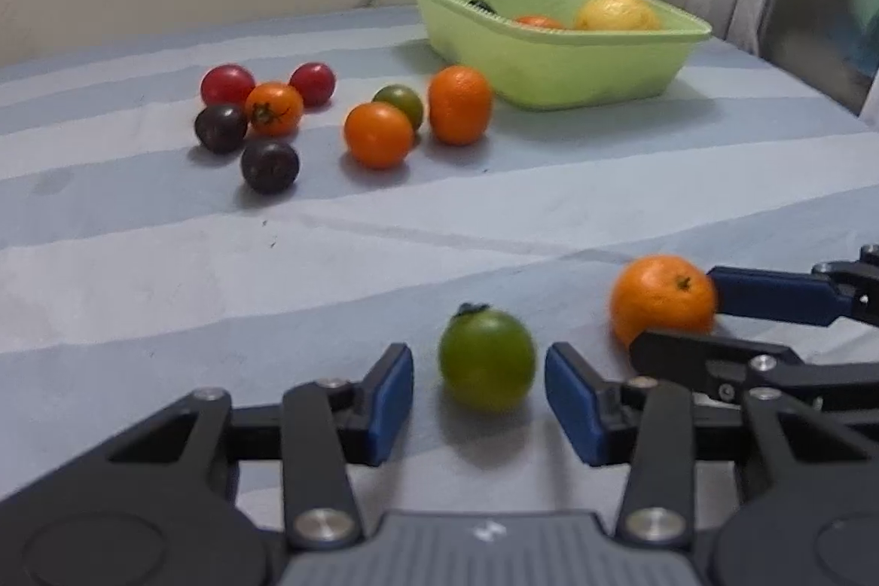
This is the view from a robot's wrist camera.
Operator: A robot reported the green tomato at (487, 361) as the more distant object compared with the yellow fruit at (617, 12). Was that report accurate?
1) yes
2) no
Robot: 2) no
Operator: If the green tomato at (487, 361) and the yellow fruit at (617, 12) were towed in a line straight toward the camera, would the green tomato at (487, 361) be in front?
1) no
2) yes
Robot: 2) yes
